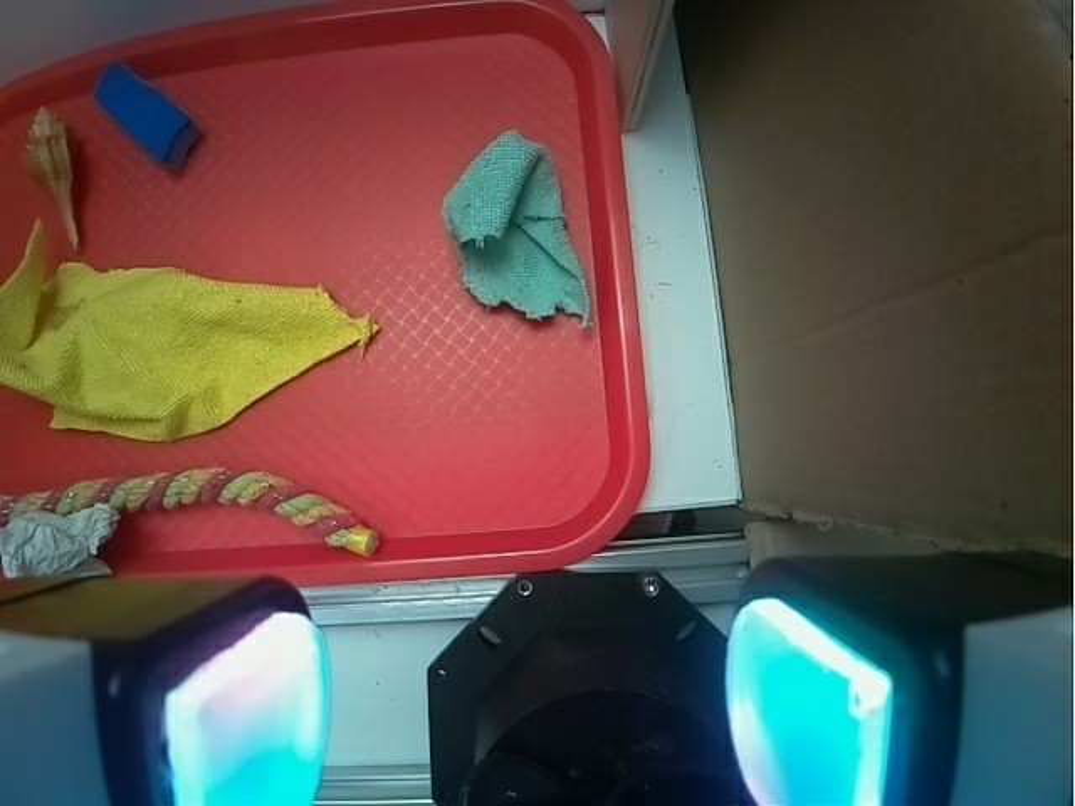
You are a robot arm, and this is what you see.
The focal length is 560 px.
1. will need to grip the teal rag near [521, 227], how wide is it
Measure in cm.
5.5 centimetres
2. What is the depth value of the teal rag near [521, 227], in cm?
27.4 centimetres
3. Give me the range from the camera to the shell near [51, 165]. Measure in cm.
27.1 centimetres
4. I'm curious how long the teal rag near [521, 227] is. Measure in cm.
8.4 centimetres
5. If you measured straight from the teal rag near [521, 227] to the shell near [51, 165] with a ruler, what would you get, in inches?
10.0 inches
